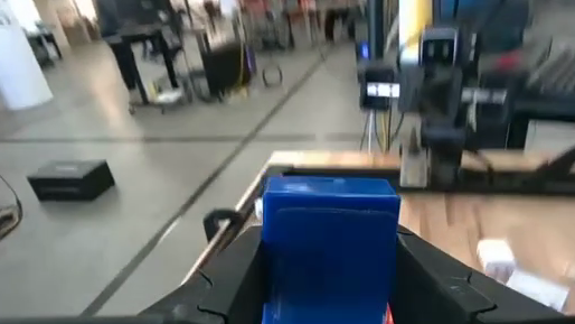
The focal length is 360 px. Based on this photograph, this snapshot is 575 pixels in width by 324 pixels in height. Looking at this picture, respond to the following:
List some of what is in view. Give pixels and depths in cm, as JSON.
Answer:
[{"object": "blue block", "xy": [330, 250], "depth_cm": 9.0}]

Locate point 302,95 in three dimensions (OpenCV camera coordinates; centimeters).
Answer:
(16.0, -69.0, 384.1)

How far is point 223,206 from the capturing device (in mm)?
2206

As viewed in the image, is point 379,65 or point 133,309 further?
point 133,309

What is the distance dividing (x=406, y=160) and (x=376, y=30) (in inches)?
19.33

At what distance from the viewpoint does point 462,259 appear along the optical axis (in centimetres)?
52.3

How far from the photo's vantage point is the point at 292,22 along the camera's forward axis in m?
4.74

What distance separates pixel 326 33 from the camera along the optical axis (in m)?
4.91

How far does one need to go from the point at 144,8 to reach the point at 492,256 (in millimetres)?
3752

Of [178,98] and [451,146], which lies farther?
[178,98]

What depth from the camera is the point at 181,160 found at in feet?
9.42

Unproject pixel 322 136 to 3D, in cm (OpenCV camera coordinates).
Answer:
(28.1, -20.2, 289.7)

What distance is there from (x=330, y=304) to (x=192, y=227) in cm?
206.7

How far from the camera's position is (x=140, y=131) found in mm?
3578

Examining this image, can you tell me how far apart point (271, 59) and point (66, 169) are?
328.2cm

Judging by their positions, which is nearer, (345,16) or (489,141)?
(489,141)

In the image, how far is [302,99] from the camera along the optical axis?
3.73m

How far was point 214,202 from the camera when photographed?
7.415ft
